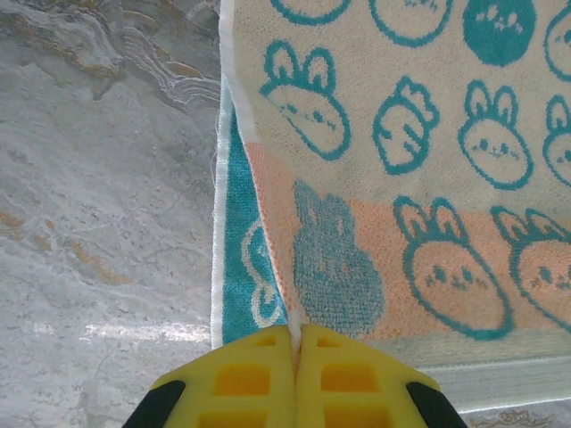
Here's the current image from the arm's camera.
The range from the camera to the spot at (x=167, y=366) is 183 millimeters.
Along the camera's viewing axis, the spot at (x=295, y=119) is 167 millimeters out.
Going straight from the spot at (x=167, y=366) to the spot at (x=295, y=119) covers 143 millimeters.
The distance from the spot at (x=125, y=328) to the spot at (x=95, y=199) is 67 millimeters.
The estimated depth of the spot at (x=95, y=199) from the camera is 166 millimeters.
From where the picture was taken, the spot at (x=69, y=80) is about 157 millimeters away.
